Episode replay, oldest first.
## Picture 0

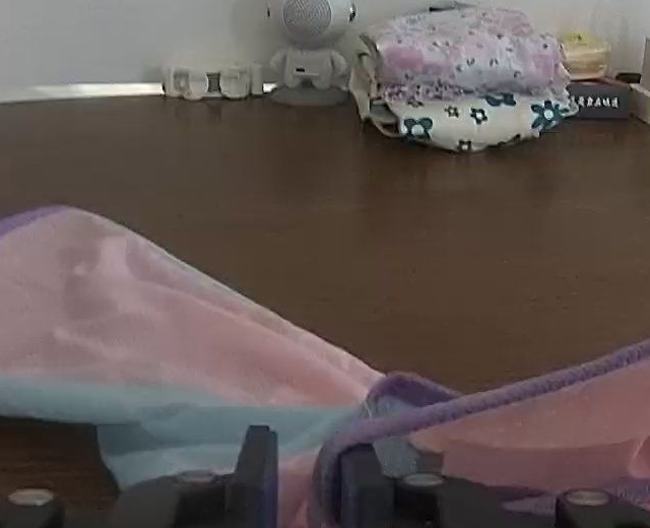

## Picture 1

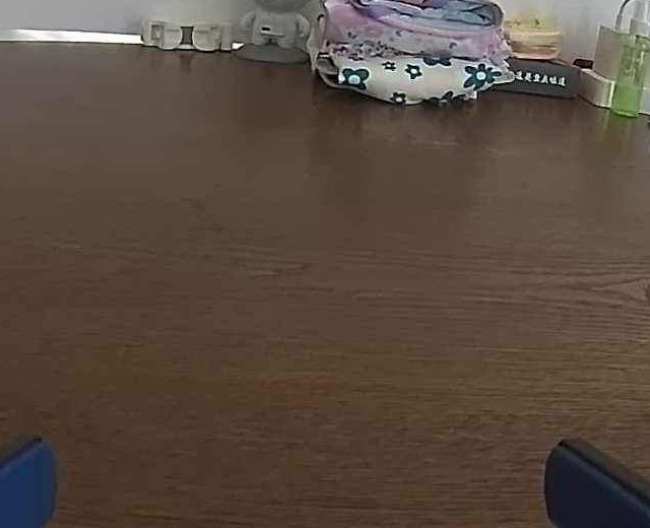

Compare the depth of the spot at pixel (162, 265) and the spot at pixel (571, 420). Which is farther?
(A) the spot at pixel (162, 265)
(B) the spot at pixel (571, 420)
(A)

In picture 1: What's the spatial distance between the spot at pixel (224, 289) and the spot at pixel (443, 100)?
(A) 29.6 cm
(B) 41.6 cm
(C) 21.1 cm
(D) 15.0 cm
(B)

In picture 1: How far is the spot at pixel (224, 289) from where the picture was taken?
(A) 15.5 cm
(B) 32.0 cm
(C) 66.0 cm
(B)

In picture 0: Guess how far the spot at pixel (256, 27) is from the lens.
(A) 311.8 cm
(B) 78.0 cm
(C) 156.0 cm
(B)

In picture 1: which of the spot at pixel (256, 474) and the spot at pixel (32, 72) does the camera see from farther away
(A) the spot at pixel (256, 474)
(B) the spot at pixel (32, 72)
(B)

